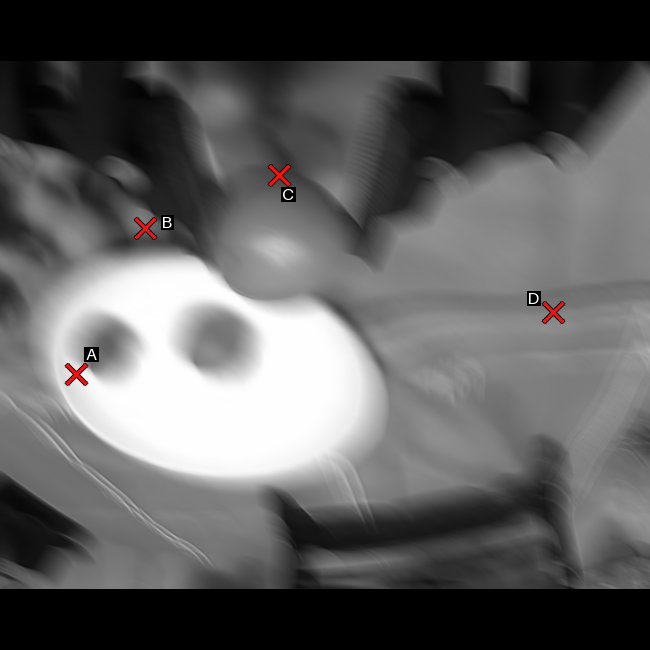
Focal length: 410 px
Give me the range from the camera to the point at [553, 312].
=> 26.2cm
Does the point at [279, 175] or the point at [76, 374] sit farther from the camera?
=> the point at [76, 374]
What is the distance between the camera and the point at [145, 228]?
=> 22.5cm
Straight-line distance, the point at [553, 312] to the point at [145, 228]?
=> 27.6cm
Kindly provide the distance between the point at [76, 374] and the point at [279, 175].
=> 27.5cm
